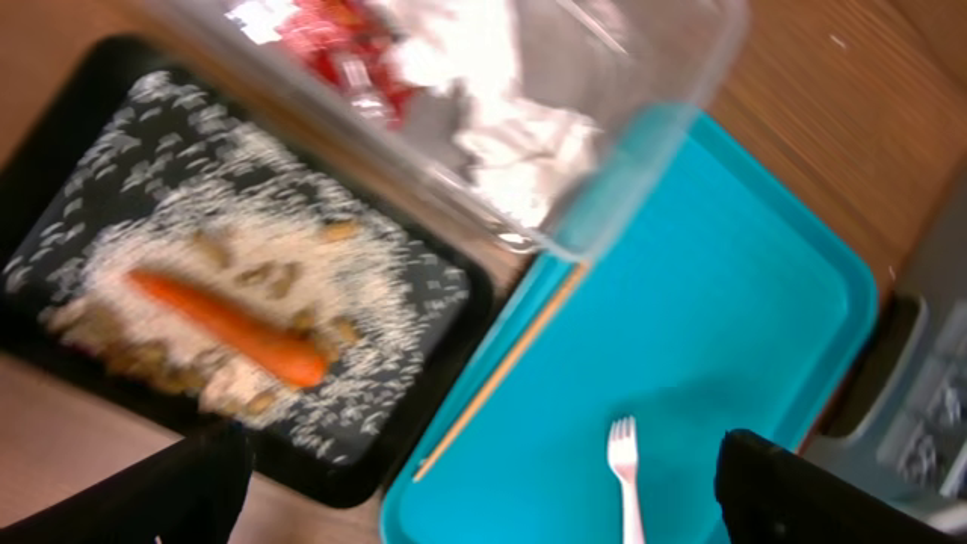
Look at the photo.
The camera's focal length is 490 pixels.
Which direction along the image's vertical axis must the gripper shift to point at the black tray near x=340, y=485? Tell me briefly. It's down.
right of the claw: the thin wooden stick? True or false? true
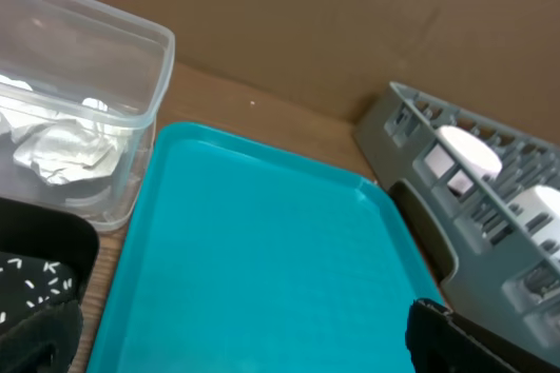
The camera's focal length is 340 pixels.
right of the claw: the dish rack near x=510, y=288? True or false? true
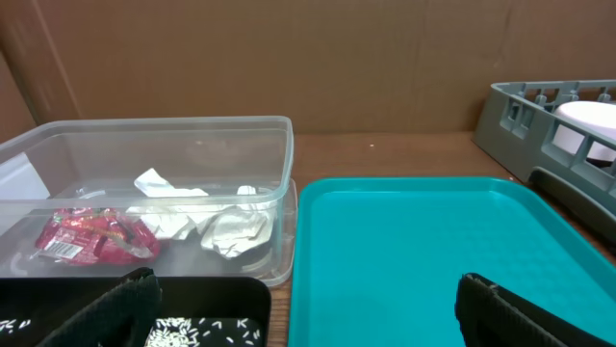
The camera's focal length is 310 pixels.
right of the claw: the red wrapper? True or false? false
